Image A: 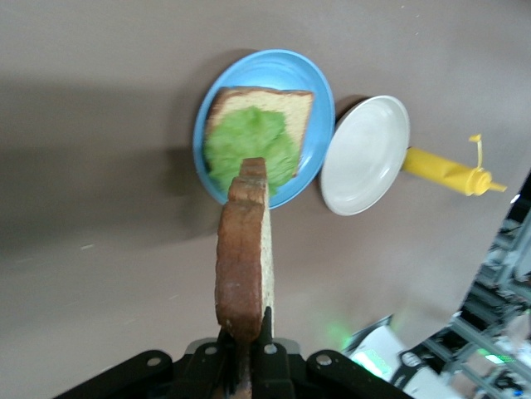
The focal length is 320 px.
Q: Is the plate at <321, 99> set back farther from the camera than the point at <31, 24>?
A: Yes.
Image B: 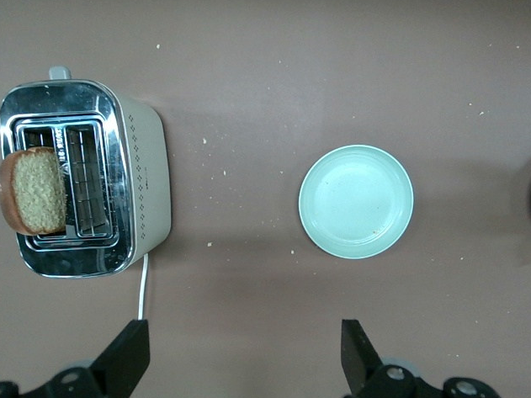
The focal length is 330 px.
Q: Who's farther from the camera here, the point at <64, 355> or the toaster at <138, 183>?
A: The point at <64, 355>.
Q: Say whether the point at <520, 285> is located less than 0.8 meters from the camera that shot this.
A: Yes.
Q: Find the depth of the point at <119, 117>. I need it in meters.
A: Approximately 0.397 meters.
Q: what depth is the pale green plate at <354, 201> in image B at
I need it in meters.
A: Approximately 0.572 meters.
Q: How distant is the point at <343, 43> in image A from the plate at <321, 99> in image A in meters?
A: Approximately 0.085 meters.
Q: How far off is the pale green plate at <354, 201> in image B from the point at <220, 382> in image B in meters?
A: Approximately 0.429 meters.
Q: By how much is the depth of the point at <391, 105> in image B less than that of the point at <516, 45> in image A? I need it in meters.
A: 0.140 meters.
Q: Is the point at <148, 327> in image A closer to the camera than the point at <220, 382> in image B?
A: Yes.
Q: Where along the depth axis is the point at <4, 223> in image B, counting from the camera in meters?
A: Approximately 0.590 meters.
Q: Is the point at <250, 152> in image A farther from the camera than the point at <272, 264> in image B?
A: No.
